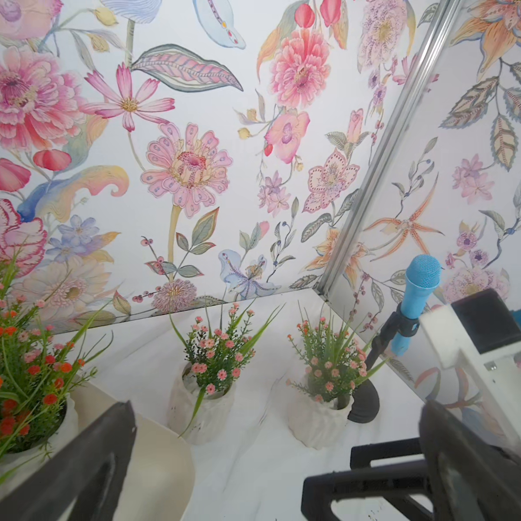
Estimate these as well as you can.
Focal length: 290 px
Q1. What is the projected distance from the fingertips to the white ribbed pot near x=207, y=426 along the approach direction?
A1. Roughly 0.194 m

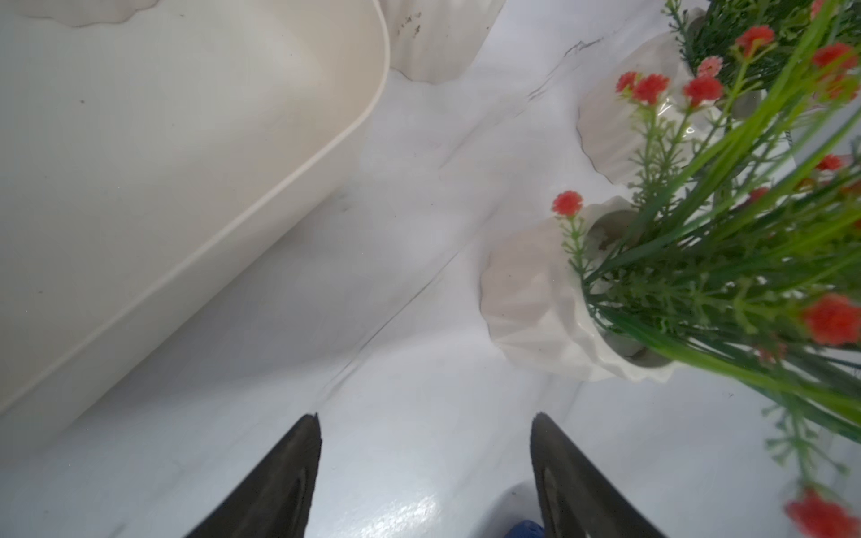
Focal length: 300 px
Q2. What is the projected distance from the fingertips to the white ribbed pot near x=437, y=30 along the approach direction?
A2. Roughly 0.157 m

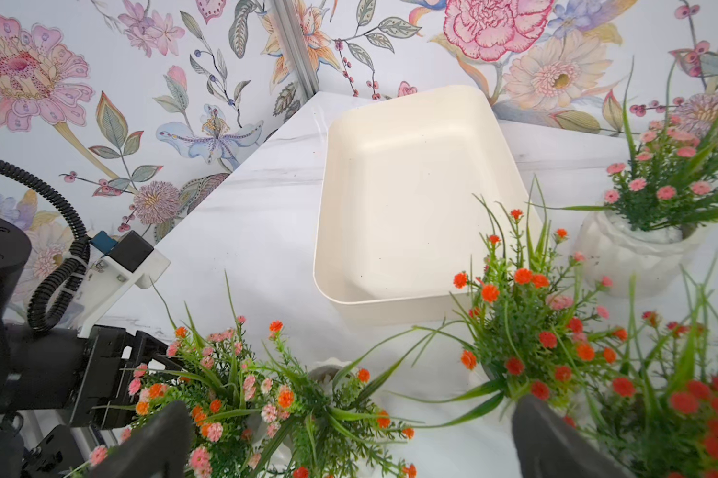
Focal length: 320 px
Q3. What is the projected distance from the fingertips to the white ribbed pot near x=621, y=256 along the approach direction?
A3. Roughly 0.215 m

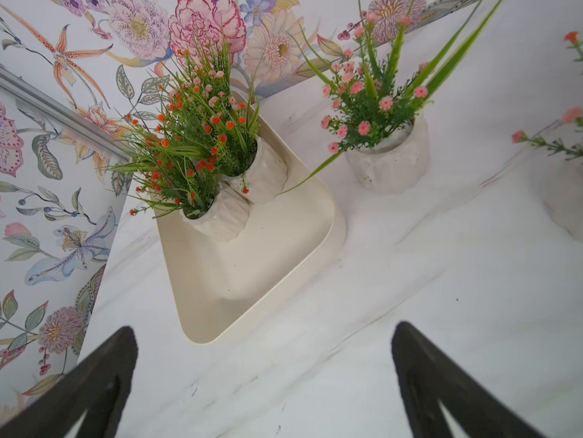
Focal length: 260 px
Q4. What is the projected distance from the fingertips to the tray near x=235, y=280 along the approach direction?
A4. Roughly 0.251 m

